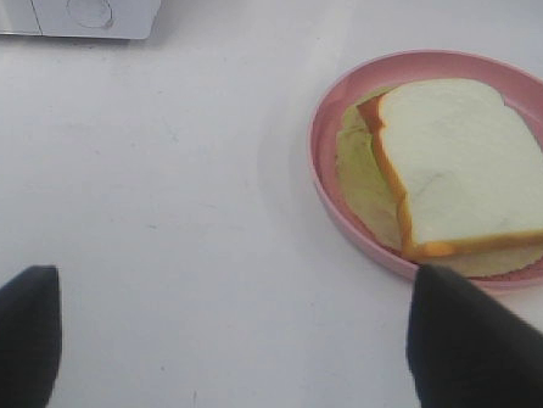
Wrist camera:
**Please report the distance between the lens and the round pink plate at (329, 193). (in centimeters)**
Somewhere near 42.4cm.

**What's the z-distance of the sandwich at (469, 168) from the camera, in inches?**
Somewhere near 15.4in.

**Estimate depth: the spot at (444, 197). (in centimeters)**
37.8cm, roughly.

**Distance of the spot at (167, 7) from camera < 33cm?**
no

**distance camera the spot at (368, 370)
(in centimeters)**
36.6cm from the camera.

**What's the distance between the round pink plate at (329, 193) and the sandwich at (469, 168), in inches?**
Estimated: 3.6in.

